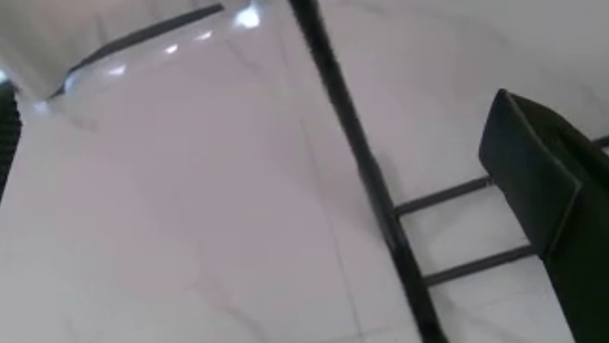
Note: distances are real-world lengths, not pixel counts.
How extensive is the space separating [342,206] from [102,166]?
1.920 ft

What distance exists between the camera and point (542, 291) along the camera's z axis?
1.056 m

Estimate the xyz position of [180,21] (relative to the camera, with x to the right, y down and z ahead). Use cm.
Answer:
(-32.6, -39.4, 157.1)

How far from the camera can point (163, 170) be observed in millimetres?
1369

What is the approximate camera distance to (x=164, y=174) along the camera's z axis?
1364 mm

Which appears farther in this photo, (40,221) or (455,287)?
(40,221)

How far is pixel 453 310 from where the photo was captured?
107.5 centimetres

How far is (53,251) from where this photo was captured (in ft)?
4.349

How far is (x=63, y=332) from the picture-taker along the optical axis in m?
1.219

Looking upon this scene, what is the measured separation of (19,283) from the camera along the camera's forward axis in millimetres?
1304

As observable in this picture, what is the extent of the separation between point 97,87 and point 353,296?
2.890 ft

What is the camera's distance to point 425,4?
1.426 m

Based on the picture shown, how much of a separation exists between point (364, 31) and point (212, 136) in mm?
424

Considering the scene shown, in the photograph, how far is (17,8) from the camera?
1.404m

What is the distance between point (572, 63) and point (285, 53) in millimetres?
590

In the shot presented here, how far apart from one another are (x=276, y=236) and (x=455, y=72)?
499 millimetres

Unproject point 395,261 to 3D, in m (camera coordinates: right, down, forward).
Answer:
(0.150, 0.152, 1.112)

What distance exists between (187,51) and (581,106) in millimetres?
886

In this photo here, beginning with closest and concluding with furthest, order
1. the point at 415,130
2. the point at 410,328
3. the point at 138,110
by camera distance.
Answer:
the point at 410,328 < the point at 415,130 < the point at 138,110

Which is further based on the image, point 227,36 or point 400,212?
point 227,36

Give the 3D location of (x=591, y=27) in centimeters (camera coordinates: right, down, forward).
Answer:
(55.3, -28.6, 129.0)

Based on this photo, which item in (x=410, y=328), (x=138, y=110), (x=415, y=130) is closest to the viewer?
(x=410, y=328)
